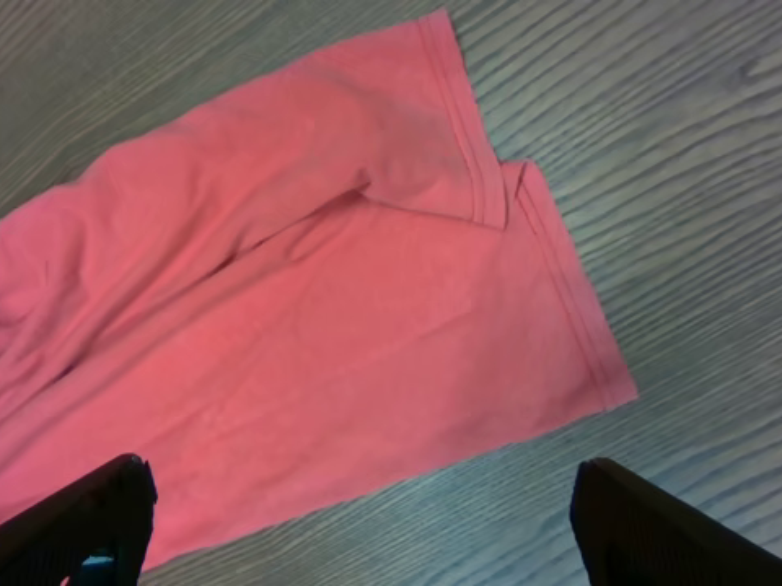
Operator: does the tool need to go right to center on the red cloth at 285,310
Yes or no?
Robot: No.
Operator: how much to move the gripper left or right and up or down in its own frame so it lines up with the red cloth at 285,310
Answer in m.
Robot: 0.050 meters to the left, 0.082 meters down.
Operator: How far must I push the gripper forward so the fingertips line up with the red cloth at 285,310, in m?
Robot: 0.233 meters.
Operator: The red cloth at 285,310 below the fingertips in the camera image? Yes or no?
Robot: No.
